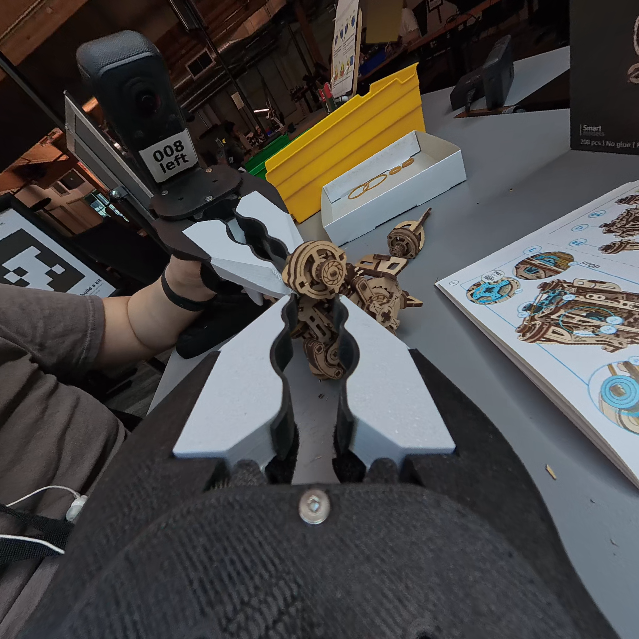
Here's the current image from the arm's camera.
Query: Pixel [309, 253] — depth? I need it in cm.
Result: 13.0
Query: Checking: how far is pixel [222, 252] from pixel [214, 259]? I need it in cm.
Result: 0.7
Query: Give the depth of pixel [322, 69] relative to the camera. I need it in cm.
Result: 463.8
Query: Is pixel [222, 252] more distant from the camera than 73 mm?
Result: Yep.
